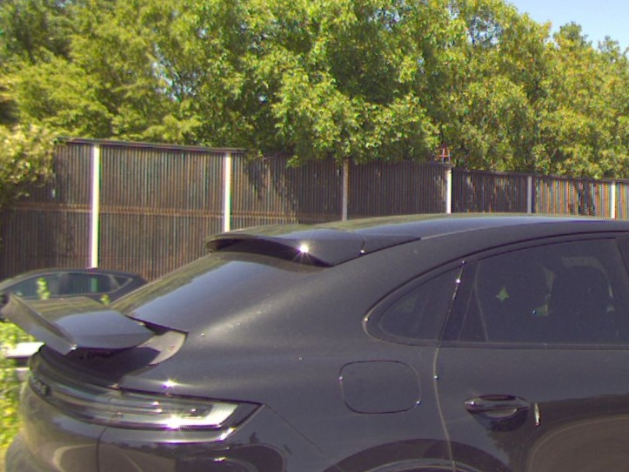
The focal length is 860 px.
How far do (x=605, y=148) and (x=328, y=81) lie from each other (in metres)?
13.6

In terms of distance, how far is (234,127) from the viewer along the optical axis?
102 feet

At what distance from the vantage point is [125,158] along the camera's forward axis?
28.2m

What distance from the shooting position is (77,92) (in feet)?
102

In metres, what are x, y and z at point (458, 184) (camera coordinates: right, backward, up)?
(5.66, -32.89, 1.94)

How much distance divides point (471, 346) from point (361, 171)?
27.3 metres

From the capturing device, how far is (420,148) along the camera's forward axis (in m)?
31.9

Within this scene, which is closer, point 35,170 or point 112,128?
point 35,170

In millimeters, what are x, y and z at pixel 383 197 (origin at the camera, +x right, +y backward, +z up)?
(2503, -30373, 1309)

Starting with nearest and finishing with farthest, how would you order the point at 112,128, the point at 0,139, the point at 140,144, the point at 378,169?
the point at 0,139 → the point at 140,144 → the point at 378,169 → the point at 112,128

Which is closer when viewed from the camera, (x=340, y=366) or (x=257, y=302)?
(x=340, y=366)

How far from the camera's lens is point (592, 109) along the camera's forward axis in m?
35.6

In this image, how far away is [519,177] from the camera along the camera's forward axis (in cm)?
3348

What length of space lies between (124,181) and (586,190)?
59.6 ft

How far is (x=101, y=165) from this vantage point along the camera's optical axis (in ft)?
91.7

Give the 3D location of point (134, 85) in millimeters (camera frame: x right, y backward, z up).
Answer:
(-5973, -30721, 4903)

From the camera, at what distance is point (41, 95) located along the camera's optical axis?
32807 millimetres

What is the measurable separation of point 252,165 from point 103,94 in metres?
5.88

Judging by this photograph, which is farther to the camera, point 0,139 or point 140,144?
point 140,144

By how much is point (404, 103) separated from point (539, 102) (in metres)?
6.96

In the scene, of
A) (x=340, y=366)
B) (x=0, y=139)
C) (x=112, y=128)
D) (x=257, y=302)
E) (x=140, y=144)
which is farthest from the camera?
(x=112, y=128)

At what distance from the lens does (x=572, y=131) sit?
3438 cm

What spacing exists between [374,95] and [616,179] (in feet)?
38.9
